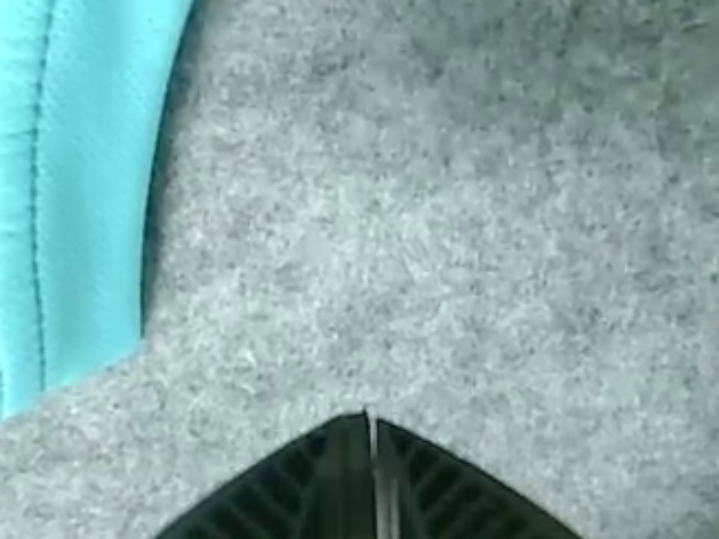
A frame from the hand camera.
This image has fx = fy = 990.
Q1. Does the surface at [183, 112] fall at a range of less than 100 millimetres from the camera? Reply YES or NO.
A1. NO

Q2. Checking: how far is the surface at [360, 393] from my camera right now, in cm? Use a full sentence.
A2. The surface at [360, 393] has a depth from the camera of 18.3 centimetres.

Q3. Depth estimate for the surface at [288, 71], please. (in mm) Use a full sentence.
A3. The camera sees the surface at [288, 71] at a depth of 160 millimetres.

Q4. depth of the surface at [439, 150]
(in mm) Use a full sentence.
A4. From where the picture was taken, the surface at [439, 150] is about 164 millimetres away.

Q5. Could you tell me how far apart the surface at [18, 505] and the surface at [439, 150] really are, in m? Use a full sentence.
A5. A string stretched from the surface at [18, 505] to the surface at [439, 150] would measure 0.107 metres.

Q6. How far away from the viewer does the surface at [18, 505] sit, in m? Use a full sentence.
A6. Looking through the camera, the surface at [18, 505] is about 0.197 metres away.

